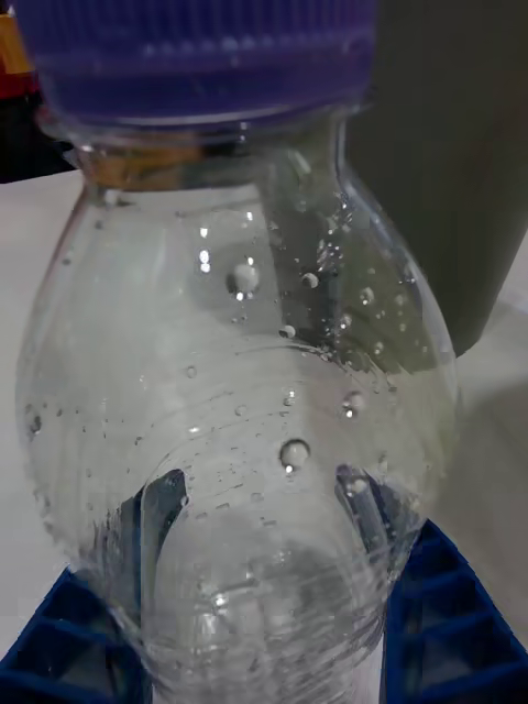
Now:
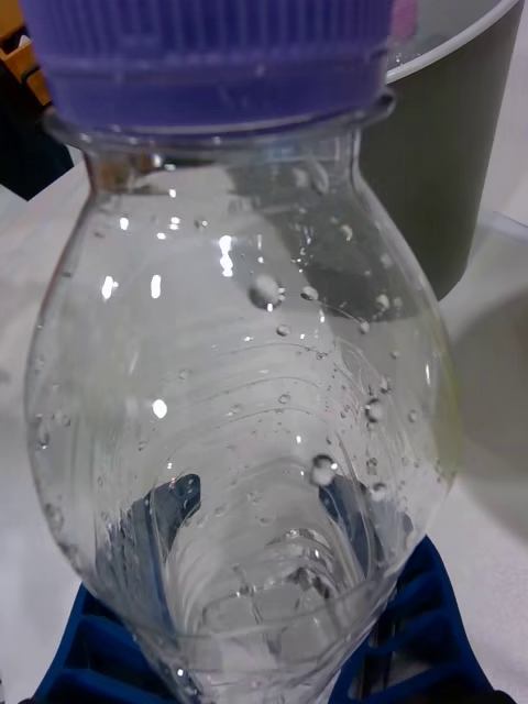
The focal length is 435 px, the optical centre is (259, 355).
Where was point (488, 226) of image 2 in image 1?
[509, 304]
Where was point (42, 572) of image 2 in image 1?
out of view
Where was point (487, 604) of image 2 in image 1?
out of view
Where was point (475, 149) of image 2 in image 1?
out of view
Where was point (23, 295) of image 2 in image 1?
out of view
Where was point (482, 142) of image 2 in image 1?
out of view
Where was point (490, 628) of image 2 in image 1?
out of view
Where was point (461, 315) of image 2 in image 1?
[471, 385]
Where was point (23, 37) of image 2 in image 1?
hidden
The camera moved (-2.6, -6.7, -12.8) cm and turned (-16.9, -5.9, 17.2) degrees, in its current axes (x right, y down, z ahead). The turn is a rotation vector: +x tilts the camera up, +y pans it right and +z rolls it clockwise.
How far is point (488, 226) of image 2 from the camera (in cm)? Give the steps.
Same point in image 1: (509, 304)
Lens distortion: small
Without the rotation = (509, 304) rotated by (16.9, 5.9, -17.2) degrees = (553, 61)
Shift in y = 61 - 226 = -165 px
Pixels from centre = 61 - 355 = -294 px
Depth = (focal length * move down - pixels from centre * move ahead) / shift = (435 * (-6.7) - (-294) * (-12.8)) / (-165) = (-2914.5 - 3763.2) / (-165) = -6677.7 / (-165) = 40.5 cm
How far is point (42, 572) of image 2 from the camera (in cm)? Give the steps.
Same point in image 1: out of view, so can't triangulate
Depth by eye ~ 38.3 cm
